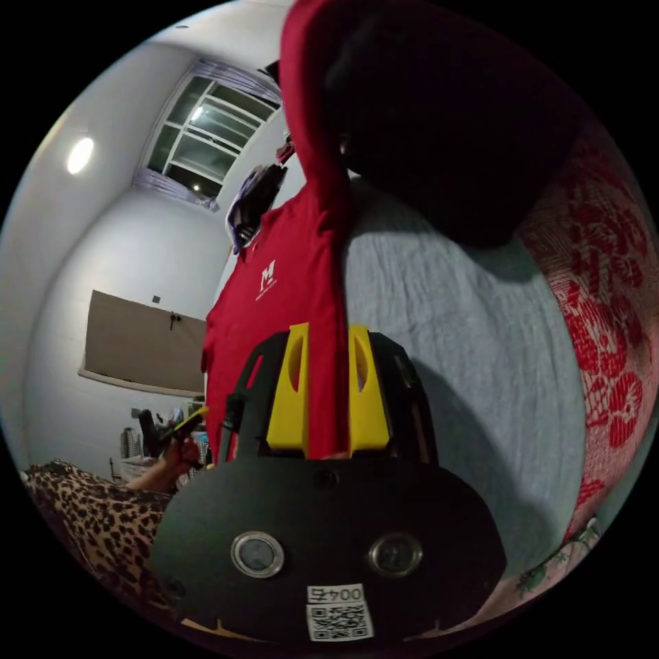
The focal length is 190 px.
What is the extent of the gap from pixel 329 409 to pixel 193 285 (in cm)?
334.7

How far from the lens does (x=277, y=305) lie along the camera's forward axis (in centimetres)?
30.6

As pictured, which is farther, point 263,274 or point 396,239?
point 263,274

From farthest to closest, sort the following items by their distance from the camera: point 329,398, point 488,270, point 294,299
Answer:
1. point 294,299
2. point 329,398
3. point 488,270

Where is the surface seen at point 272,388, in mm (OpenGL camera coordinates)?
(-25, -22, -77)

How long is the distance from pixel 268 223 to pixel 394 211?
382 mm

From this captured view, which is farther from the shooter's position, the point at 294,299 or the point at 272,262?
the point at 272,262

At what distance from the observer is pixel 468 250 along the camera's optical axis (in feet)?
0.40

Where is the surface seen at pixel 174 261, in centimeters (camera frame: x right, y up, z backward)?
(-252.0, 118.7, -232.9)

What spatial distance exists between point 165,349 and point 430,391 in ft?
8.03

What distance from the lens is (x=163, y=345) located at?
63.84 inches

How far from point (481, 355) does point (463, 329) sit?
0.074 feet

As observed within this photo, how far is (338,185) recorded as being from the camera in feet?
0.57

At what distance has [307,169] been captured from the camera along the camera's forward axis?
0.16m

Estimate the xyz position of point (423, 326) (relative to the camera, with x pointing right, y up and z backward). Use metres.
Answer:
(0.072, 0.008, -0.140)

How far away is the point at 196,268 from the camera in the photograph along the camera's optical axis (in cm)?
260.6

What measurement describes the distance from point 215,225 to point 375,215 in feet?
13.38

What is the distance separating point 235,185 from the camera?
8.903 ft

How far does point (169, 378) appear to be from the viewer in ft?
5.66

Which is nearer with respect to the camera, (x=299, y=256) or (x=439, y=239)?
(x=439, y=239)

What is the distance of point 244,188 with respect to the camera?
547 mm

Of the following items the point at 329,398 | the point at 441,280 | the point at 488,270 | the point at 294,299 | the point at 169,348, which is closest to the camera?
the point at 488,270

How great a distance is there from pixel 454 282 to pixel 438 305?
0.02 m
